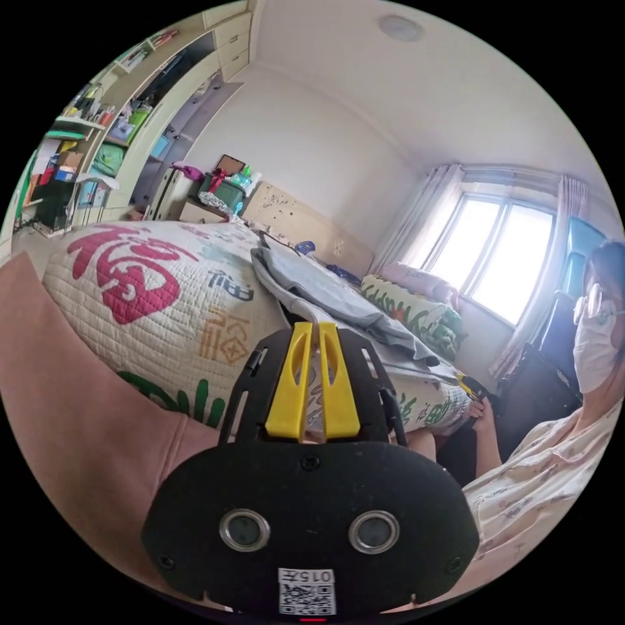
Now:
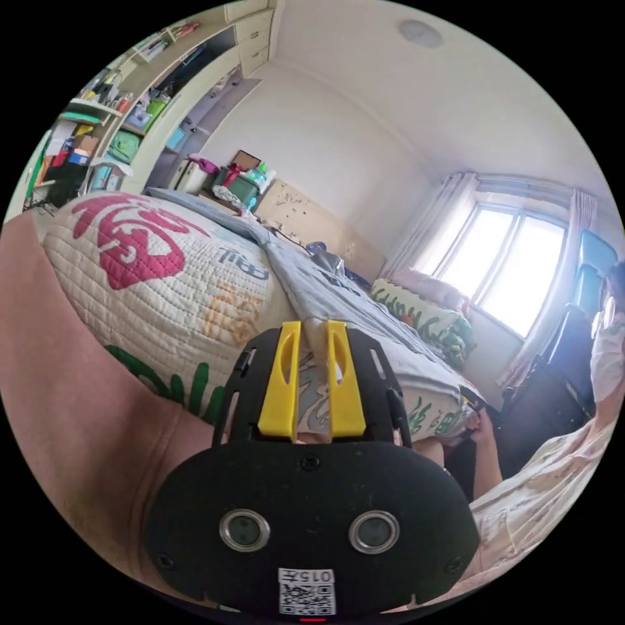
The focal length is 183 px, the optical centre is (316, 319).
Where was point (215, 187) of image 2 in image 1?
[201, 194]
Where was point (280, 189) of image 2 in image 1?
[266, 191]
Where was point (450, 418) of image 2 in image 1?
[439, 410]
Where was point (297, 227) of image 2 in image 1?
[285, 228]
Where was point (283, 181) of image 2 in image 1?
[269, 183]
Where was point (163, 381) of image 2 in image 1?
[171, 397]
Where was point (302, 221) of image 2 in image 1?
[289, 222]
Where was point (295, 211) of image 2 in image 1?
[282, 212]
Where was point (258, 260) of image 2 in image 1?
[244, 278]
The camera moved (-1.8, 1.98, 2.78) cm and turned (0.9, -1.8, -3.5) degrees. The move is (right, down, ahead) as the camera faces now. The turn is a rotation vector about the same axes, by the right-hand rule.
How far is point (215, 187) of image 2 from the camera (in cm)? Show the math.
Same point in image 1: (201, 194)
Lens distortion: too large to triangulate
Estimated depth: about 131.3 cm
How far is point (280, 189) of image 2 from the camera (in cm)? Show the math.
Same point in image 1: (266, 191)
Lens distortion: too large to triangulate
Estimated depth: about 178.7 cm
